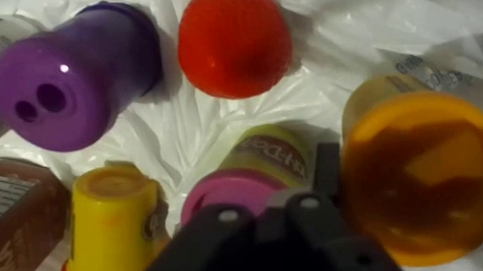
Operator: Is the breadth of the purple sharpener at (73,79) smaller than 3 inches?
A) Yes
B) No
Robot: A
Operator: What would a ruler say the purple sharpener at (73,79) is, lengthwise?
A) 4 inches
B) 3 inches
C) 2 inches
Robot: B
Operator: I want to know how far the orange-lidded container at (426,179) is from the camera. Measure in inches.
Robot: 6 inches
